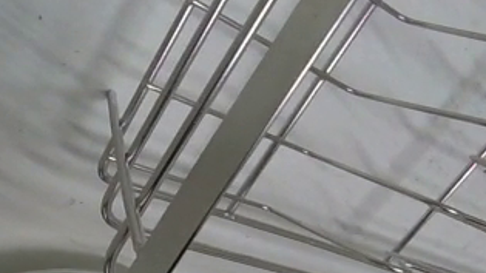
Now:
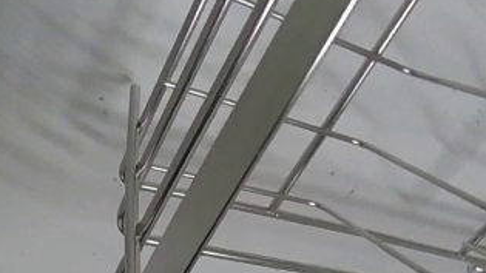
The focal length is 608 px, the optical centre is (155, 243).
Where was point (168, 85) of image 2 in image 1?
moved
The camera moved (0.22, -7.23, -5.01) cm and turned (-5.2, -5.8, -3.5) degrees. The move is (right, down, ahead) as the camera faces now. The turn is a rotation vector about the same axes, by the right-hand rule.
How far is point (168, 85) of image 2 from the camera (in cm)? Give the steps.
Match in image 1: it moved, so can't triangulate
Depth: about 21.5 cm
